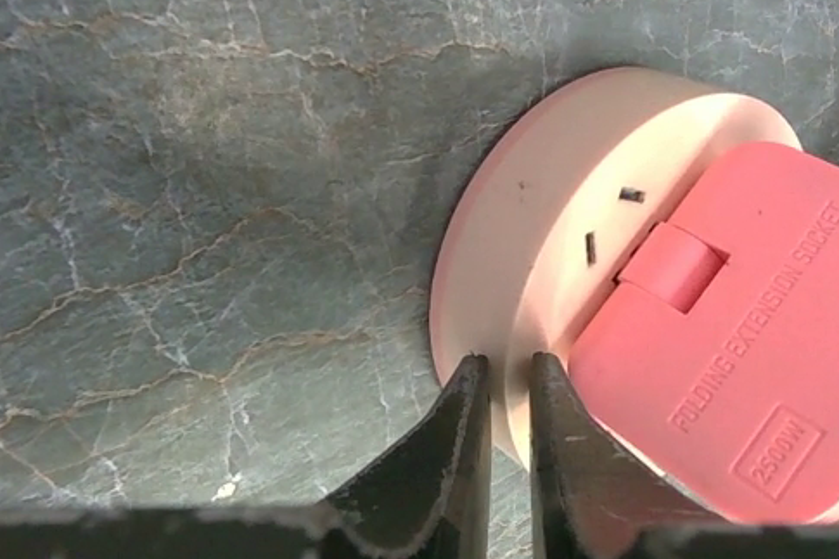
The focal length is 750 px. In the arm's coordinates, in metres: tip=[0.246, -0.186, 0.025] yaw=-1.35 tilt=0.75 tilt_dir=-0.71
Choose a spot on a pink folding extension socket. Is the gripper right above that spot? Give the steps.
Pink folding extension socket: pixel (772, 340)
Where the gripper would land: (444, 325)
Gap right in the picture ≈ 0.032 m
Gap up in the picture ≈ 0.012 m
Picture right, in the arm's axes = (cos(yaw), sin(yaw)) = (cos(-1.35), sin(-1.35)) = (0.219, -0.976)
Picture up, in the arm's axes = (-sin(yaw), cos(yaw)) = (0.976, 0.219)
Move = gap right × picture right + gap up × picture up = 0.032 × (0.219, -0.976) + 0.012 × (0.976, 0.219) = (0.019, -0.029) m
Target = tip + move = (0.246, -0.186) + (0.019, -0.029) = (0.265, -0.215) m
Length of the move = √(0.019² + (-0.029)²) = 0.035 m
Lined up (within 0.02 m)? 0.035 ≥ 0.02, so no
